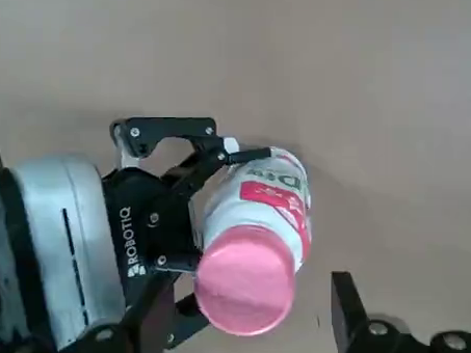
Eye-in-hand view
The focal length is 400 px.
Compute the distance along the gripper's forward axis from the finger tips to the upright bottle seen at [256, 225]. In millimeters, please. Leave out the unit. 20
